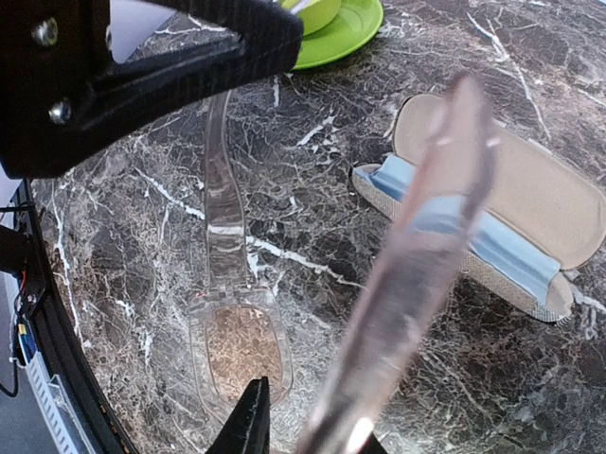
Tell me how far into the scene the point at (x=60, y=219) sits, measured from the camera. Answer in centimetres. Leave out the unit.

36.4

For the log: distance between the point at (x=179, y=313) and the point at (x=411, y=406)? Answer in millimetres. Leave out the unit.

188

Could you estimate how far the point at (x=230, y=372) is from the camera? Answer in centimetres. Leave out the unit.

21.9

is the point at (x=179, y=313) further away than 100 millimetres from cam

yes

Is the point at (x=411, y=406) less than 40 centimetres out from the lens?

yes

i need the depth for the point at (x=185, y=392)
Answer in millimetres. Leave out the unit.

224

